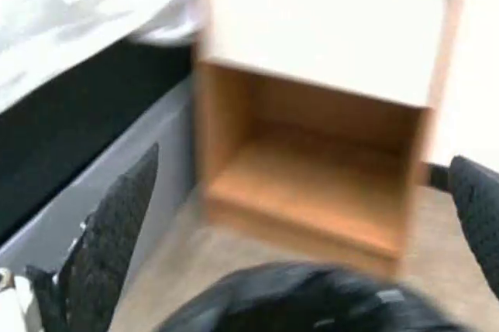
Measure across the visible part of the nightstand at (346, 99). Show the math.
Physical size ≈ 39.4 cm
Opposite edges: (196, 81), (435, 110)
Size in pixels = √((435 − 196)² + (110 − 81)²) = 241 px
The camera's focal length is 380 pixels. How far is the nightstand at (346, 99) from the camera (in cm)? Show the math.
Depth = focal length × physical size / size in pixels = 380 × 39.4 / 241 = 62.1 cm
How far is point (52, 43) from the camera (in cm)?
39.9
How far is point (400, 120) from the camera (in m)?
0.88
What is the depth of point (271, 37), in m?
0.59
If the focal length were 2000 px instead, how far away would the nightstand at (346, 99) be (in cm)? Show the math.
Depth = focal length × physical size / size in pixels = 2000 × 39.4 / 241 = 327.0 cm
